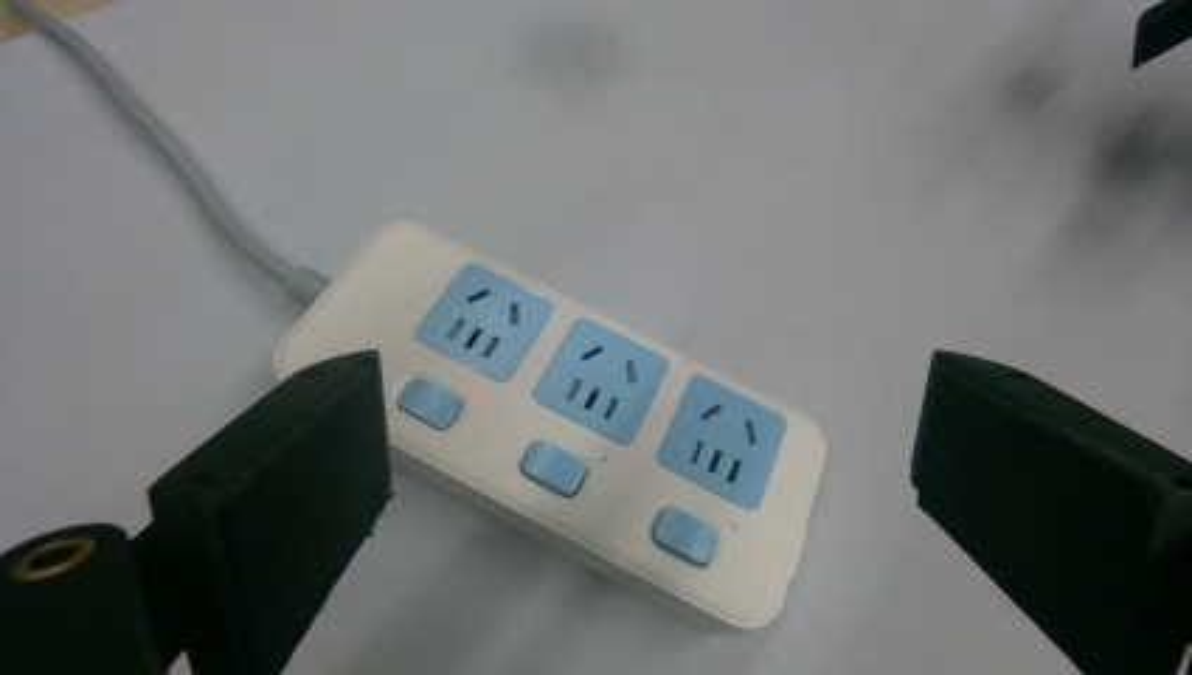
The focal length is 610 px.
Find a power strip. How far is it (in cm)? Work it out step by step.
Position in the image: (648, 465)
Endpoints: (317, 302), (803, 545)
Span in pixels = sqrt((803 - 317)**2 + (545 - 302)**2) = 543 px
Actual span ~ 16.5 cm
Distance from the camera = focal length * actual span / span in pixels = 610 * 16.5 / 543 = 18.5 cm
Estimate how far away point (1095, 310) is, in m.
0.276
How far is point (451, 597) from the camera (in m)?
0.185
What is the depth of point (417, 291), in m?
0.198
